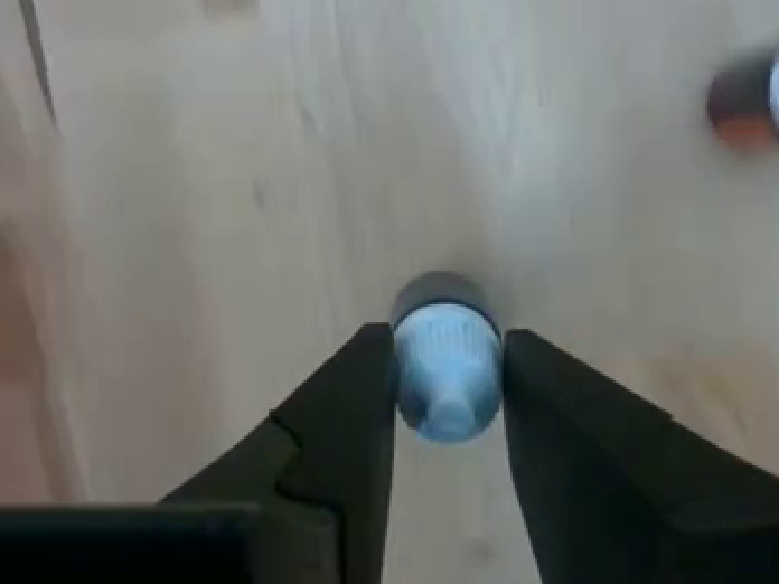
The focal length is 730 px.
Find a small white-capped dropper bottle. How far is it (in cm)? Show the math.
Location: (444, 354)
Endpoints: (400, 361), (500, 354)
Apparent size = sqrt((500 - 400)^2 + (361 - 354)^2) = 100 px
True size ≈ 1.4 cm
Depth = focal length * true size / apparent size = 730 * 1.4 / 100 = 10.2 cm
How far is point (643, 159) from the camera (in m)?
0.138
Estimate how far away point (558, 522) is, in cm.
8.1
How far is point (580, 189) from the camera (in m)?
0.139
